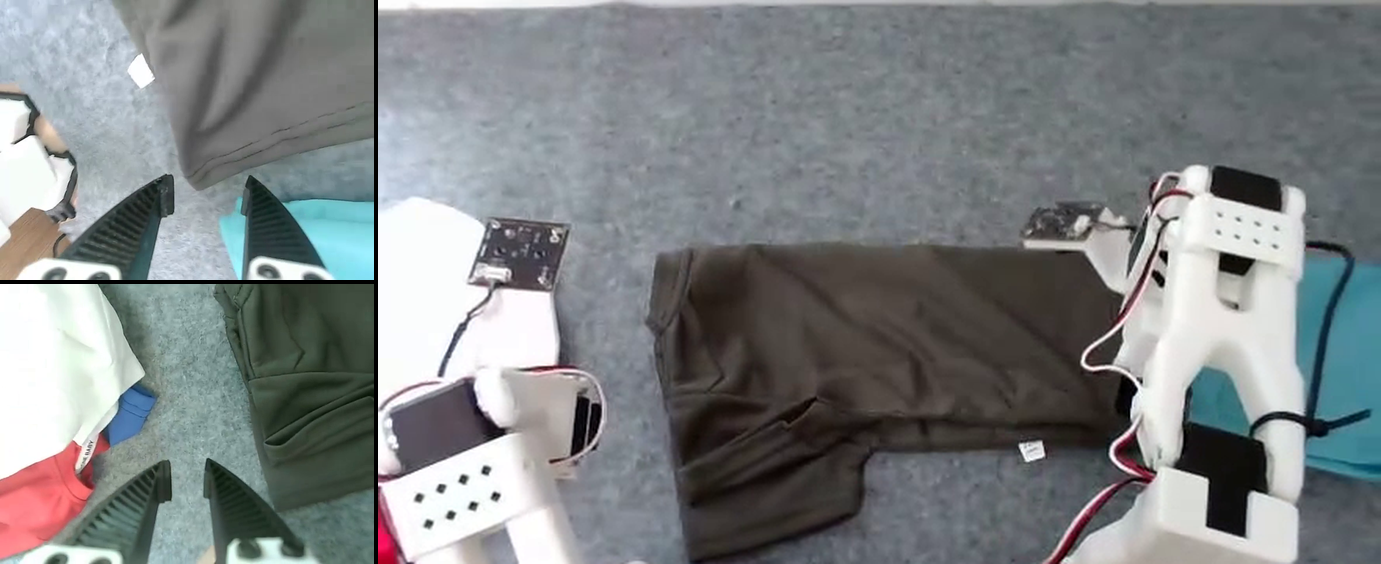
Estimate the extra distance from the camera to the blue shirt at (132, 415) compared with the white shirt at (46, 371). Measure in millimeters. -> ~59 mm.
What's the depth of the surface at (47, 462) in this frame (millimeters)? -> ~200 mm.
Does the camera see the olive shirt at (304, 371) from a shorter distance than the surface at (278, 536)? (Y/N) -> N.
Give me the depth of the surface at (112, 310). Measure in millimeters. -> ~179 mm.
